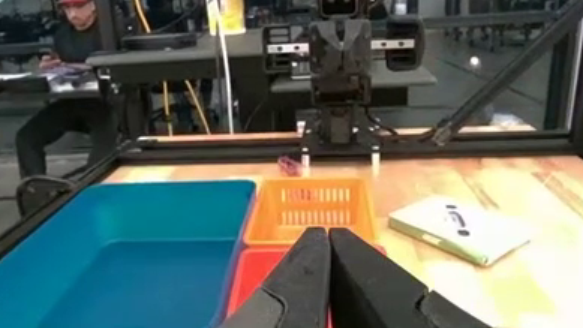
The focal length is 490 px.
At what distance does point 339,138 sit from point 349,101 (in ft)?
0.193

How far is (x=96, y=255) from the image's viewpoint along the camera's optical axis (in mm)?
495

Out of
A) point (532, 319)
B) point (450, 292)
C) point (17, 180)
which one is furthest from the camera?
point (17, 180)

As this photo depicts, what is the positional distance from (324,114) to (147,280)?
399 millimetres

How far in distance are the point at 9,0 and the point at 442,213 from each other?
135.59 inches

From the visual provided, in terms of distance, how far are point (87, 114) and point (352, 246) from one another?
257.4 centimetres

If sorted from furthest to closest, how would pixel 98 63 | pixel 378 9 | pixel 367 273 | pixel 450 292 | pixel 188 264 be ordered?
pixel 98 63, pixel 378 9, pixel 188 264, pixel 450 292, pixel 367 273

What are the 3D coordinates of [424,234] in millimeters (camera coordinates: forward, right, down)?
(494, 133, 71)

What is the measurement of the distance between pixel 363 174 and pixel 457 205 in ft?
0.576

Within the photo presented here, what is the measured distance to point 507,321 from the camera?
0.374 m

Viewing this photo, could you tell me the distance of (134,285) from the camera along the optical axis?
1.436 ft

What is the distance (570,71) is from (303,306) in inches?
34.83

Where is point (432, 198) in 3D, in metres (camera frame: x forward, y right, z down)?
(0.563, 0.160, 0.040)

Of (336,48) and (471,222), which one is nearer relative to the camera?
(471,222)

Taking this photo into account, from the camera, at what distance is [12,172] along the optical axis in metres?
3.265

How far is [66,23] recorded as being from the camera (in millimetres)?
2305

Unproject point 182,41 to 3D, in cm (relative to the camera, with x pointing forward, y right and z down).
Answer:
(114.0, -26.0, -29.1)

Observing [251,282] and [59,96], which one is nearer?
[251,282]

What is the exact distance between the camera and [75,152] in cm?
321.2

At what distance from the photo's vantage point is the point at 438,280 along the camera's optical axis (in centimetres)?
43.1

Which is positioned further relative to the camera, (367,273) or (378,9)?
(378,9)

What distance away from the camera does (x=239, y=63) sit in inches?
40.85

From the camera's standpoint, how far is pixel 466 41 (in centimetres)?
309.0
